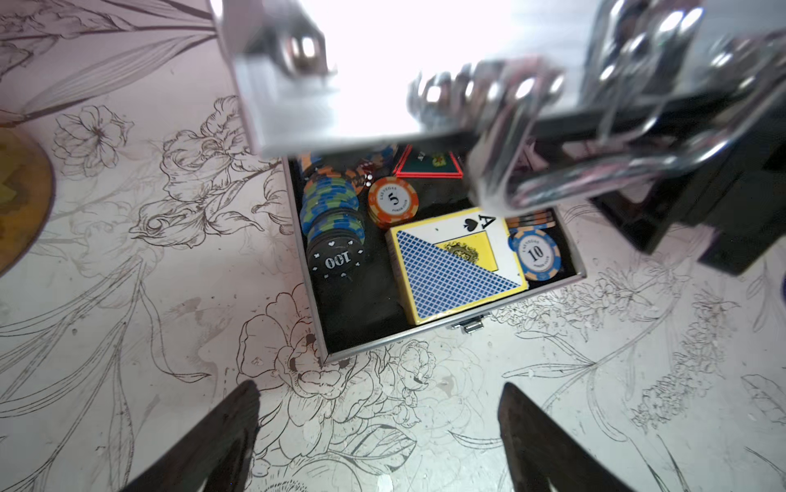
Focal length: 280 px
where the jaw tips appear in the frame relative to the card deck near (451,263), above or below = below
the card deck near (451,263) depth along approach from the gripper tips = 4in
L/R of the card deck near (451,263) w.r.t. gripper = right
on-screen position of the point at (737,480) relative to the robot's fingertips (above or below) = below
